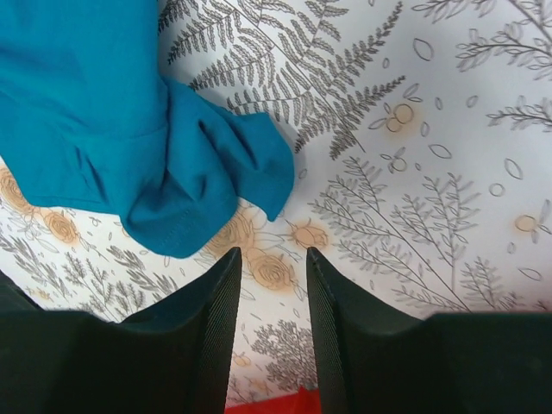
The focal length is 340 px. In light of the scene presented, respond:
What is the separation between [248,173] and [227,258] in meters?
0.059

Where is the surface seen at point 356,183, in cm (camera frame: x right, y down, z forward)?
(4.1, -1.4, 17.5)

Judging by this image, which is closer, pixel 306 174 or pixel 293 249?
pixel 306 174

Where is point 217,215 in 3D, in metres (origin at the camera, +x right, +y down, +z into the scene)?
(-0.031, 0.002, 0.179)

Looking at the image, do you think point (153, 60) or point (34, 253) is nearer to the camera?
point (153, 60)

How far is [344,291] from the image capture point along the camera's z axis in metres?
0.095

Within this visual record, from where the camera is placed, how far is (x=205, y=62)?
17.0 cm

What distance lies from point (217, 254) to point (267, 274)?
0.118ft

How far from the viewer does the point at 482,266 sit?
6.87 inches

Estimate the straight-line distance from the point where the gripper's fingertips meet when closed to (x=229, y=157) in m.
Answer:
0.054

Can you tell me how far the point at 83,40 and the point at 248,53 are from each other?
7.2 centimetres

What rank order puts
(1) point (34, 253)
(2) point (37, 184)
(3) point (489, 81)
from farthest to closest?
1. (1) point (34, 253)
2. (2) point (37, 184)
3. (3) point (489, 81)

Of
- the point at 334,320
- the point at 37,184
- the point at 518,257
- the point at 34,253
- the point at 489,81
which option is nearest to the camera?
the point at 334,320

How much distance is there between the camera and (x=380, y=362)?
0.162ft

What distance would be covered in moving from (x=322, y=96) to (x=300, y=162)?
3.6cm

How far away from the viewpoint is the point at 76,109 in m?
0.156

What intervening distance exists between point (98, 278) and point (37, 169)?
0.101 meters

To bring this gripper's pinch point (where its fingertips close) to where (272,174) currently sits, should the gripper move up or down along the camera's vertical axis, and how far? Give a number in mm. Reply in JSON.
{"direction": "up", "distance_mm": 38}

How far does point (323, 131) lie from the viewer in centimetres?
16.8

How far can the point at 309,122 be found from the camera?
16.8 cm

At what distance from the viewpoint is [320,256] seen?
0.132 metres

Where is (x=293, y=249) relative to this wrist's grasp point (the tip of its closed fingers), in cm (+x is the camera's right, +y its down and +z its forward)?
(1.2, 0.4, 5.6)

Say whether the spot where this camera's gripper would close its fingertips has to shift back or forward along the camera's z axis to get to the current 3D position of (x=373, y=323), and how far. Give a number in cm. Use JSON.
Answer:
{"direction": "back", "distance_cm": 7.8}

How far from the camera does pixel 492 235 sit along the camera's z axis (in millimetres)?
166

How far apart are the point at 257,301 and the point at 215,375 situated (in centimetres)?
14.8

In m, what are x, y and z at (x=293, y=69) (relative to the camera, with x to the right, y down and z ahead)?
(0.008, -0.067, 0.159)

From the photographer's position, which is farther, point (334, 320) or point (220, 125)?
point (220, 125)
